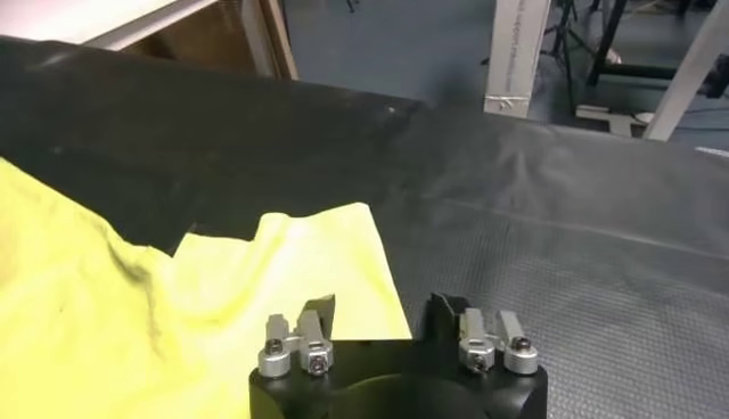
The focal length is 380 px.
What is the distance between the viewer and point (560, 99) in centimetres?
173.1

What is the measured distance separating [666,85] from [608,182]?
199.6 centimetres

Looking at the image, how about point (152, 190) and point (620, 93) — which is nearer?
point (152, 190)

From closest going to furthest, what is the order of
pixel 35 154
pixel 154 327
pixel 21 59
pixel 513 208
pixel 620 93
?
pixel 154 327
pixel 513 208
pixel 35 154
pixel 21 59
pixel 620 93

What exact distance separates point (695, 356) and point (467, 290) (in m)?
0.12

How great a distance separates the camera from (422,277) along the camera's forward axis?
0.814 feet

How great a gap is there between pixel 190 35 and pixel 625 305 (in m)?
1.14

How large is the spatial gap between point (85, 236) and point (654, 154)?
0.47m

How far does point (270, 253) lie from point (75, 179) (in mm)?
239

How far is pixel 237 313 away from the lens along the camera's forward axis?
233 millimetres

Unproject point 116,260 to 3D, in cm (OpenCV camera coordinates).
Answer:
(-18.3, 3.3, 27.3)

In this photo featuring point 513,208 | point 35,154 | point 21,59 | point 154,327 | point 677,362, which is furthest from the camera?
point 21,59

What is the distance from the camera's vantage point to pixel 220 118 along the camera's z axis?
40.5 centimetres

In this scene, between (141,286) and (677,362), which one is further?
(141,286)

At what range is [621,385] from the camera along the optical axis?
19.3 cm

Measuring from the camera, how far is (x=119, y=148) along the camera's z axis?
38.6 centimetres

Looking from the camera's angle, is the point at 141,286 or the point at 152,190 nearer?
the point at 141,286

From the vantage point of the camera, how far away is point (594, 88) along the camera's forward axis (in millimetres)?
1774

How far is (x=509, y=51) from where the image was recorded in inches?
35.74

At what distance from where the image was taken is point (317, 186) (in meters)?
0.32

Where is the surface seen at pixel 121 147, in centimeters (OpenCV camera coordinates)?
(-25.4, -7.1, 38.6)

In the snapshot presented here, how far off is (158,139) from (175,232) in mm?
147

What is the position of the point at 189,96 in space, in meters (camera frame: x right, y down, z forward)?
(-0.211, -0.143, 0.446)
